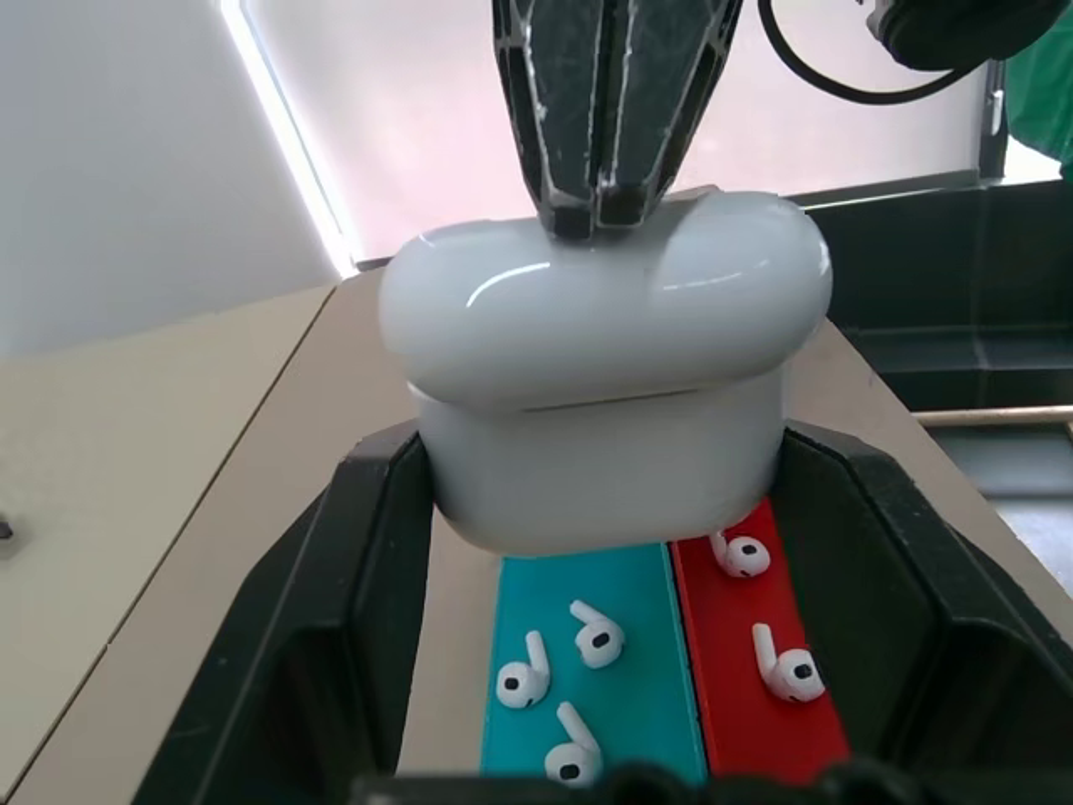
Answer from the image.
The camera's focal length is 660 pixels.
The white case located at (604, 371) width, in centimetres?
4.7
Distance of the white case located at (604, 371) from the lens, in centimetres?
7.4
